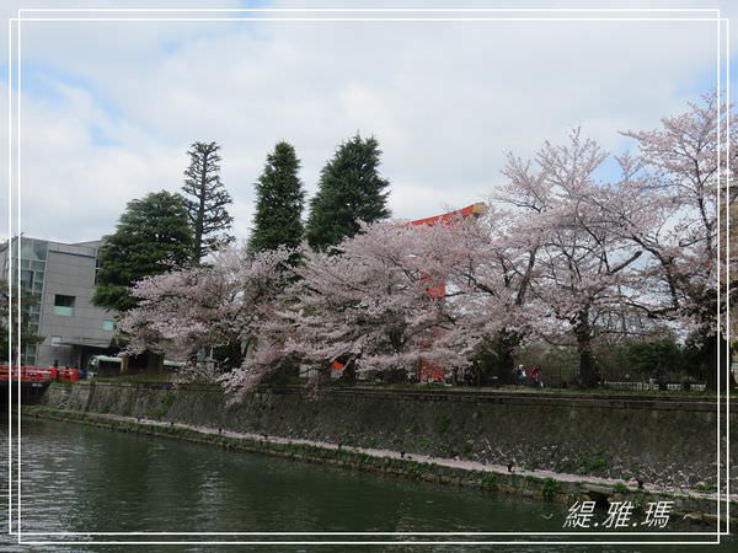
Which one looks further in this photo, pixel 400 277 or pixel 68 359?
pixel 68 359

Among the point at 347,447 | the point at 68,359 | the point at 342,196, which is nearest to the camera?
the point at 347,447

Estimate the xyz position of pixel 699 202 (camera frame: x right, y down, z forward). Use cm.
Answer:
(856, -193, 1877)

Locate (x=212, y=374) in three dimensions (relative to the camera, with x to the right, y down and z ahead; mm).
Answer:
(-7409, 4620, 34219)

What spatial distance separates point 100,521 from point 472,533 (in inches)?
257

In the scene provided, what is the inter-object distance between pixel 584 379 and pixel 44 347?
49145 millimetres

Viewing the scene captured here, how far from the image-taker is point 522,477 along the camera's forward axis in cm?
1698

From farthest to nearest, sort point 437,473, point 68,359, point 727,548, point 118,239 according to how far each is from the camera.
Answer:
1. point 68,359
2. point 118,239
3. point 437,473
4. point 727,548

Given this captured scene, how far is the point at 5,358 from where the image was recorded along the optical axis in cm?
4809

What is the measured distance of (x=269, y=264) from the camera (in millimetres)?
31828

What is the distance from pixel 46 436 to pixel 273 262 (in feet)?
38.4

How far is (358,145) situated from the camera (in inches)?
1364

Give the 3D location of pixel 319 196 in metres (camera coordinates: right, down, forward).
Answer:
(-2.41, -3.90, 35.09)

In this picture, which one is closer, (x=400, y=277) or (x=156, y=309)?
(x=400, y=277)

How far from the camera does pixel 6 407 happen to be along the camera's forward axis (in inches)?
1881

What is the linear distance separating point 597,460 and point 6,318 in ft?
133

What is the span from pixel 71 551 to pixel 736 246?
52.7 feet

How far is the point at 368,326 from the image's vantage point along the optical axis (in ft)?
81.7

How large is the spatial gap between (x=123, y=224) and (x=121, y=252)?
169 centimetres

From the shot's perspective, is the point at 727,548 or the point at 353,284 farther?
the point at 353,284

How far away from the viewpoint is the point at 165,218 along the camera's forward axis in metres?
42.5

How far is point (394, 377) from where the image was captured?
1098 inches

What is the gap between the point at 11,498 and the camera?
14.4m
